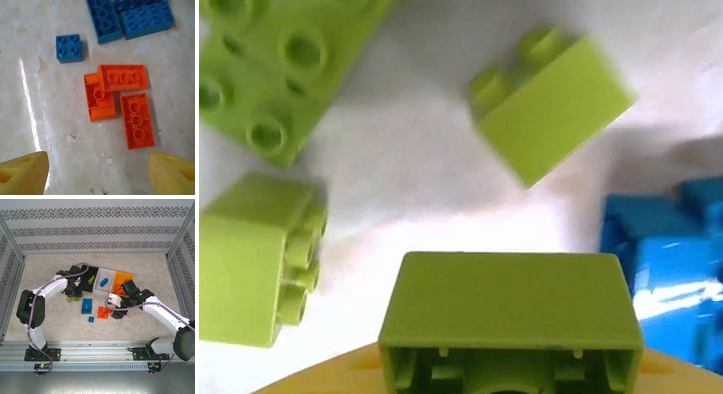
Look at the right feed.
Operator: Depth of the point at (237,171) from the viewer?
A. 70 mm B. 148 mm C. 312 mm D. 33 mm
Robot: B
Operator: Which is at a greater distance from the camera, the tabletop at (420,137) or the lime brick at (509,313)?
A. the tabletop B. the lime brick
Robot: A
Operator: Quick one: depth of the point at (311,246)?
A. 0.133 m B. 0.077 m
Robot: A
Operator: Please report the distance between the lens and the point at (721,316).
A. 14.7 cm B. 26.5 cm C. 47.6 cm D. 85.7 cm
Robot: A
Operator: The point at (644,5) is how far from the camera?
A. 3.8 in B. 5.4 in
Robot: B
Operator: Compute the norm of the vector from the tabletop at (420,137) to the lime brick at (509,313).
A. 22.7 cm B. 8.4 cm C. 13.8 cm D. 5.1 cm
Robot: B
